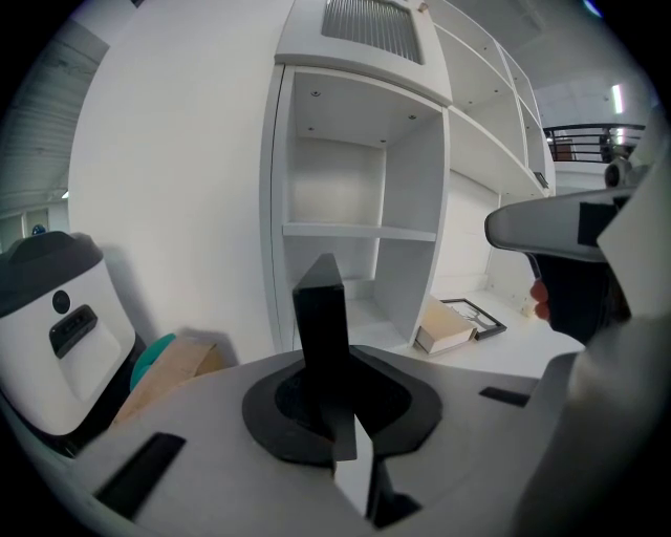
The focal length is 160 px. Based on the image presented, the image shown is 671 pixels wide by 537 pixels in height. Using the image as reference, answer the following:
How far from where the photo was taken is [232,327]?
1.577ft

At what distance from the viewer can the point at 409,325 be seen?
0.327 meters

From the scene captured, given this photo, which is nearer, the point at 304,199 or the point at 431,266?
the point at 431,266

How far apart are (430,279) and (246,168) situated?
517 mm

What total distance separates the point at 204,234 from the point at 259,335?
0.377 meters

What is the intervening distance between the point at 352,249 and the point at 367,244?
50 mm

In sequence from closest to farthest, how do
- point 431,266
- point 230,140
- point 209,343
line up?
1. point 431,266
2. point 230,140
3. point 209,343

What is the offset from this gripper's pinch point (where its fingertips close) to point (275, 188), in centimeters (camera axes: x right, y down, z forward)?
(-8.7, -15.7, 7.5)

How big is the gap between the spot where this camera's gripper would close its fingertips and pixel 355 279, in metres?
0.415

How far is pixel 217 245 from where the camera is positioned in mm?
398

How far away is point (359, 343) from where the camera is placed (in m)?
0.329

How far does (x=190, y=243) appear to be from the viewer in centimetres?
37.7

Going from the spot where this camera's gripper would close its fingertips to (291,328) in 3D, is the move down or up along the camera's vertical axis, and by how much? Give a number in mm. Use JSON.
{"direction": "down", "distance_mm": 73}

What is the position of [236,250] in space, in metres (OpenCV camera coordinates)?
(-0.288, -0.052, 0.411)

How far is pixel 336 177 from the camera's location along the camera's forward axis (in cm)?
40.8

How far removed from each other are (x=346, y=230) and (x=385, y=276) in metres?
0.270

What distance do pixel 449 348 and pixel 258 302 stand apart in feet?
1.781

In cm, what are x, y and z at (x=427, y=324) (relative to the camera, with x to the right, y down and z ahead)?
(20.5, 12.7, 31.8)

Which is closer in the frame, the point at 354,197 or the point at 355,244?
the point at 354,197

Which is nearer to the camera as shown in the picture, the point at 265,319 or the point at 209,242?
the point at 209,242

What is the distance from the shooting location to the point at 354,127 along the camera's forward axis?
0.291 m

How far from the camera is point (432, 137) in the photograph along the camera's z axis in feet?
0.731

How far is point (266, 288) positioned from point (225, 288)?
327 mm

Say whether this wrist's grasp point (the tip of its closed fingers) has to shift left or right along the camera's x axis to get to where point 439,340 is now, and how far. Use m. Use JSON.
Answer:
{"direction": "right", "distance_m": 0.203}

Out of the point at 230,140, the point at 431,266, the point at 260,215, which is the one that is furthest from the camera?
the point at 230,140

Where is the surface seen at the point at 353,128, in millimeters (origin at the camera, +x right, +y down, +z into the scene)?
(41, -325, 296)

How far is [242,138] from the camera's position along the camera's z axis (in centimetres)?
32.3
